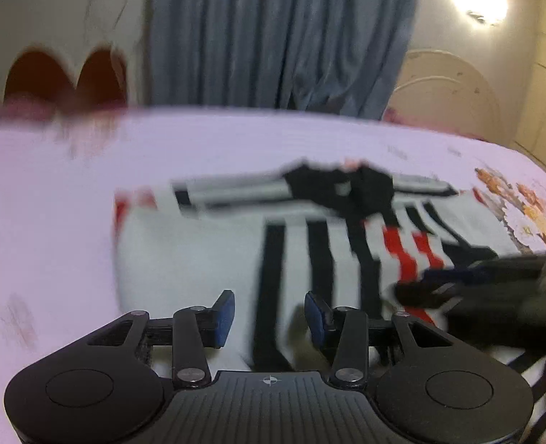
Depth reading at the spot at (63,277)? The depth is 168 millimetres.
So how far away from us is the spot at (292,71) in this picture? Maybe 1333 millimetres.
Work out how far the spot at (204,125) is from the camera's viewpoint. Approximately 430 millimetres.
Looking at this photo, what's the depth of the spot at (171,106)? 1347 millimetres, roughly.
Which is the more distant of the spot at (347,441) and the spot at (349,181)? The spot at (349,181) lies farther out.
How far from the camera would you say the spot at (378,339) is? It's about 88 millimetres away.
In three-dimensional space, how far apart are the spot at (378,339) and the spot at (347,441)? approx 55 millimetres
